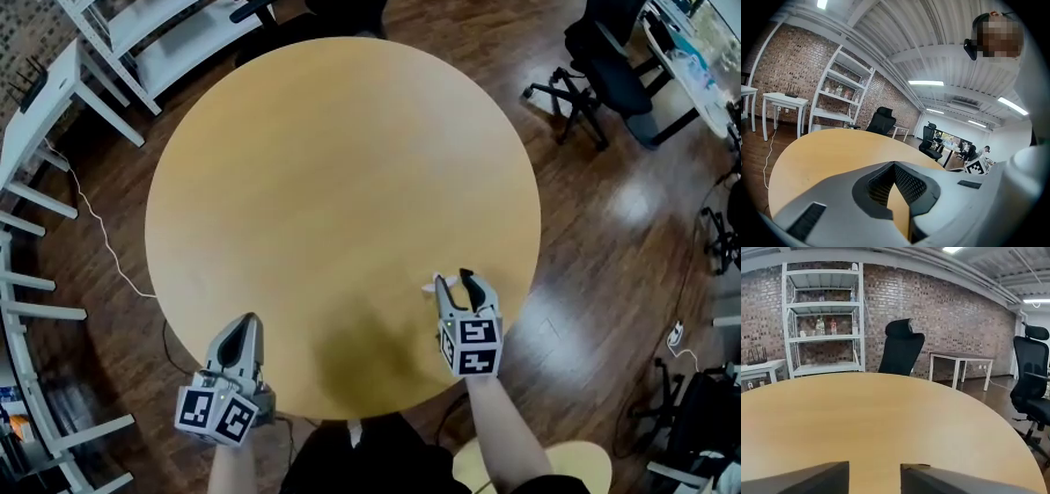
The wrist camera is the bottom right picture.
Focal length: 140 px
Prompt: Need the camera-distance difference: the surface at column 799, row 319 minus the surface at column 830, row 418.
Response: Around 1.60 metres

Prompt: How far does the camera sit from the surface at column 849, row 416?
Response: Around 0.34 metres

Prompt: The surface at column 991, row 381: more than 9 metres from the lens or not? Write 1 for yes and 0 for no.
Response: 0

